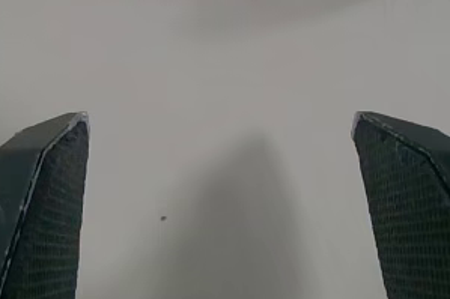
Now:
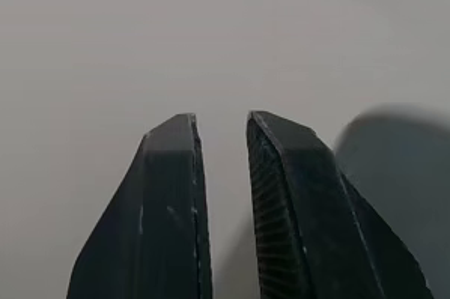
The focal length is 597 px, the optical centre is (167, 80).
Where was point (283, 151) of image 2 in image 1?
on the gripper
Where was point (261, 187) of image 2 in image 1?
on the gripper
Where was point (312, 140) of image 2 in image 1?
on the gripper
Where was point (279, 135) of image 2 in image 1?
on the gripper
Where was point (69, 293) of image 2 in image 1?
on the gripper
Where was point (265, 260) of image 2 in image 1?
on the gripper
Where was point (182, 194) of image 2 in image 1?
on the gripper
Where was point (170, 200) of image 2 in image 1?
on the gripper
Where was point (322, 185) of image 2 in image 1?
on the gripper
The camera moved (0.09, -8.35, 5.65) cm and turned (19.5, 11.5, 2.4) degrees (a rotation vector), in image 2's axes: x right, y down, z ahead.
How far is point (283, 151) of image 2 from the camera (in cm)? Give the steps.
In image 1: it moves with the camera, so can't triangulate
Estimated depth ~ 7.9 cm
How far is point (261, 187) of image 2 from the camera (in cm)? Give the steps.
In image 1: it moves with the camera, so can't triangulate
Estimated depth ~ 8.7 cm
